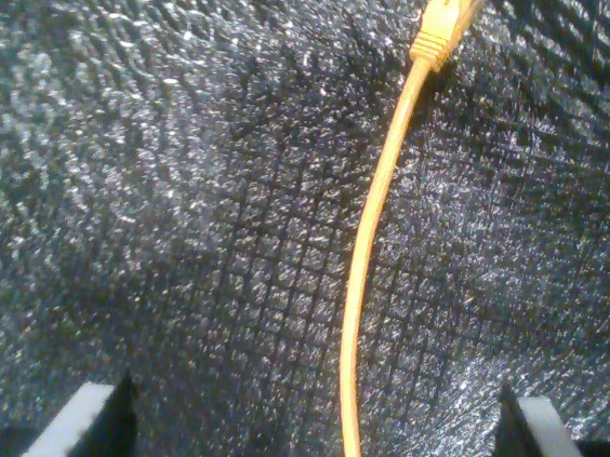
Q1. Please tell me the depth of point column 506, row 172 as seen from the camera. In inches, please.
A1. 9.8 inches from the camera.

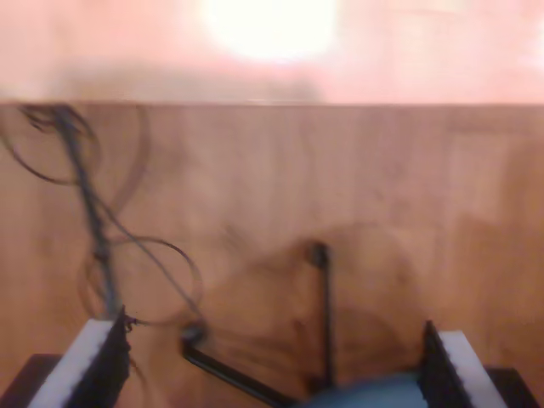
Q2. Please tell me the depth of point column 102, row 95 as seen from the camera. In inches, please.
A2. 10.9 inches from the camera.

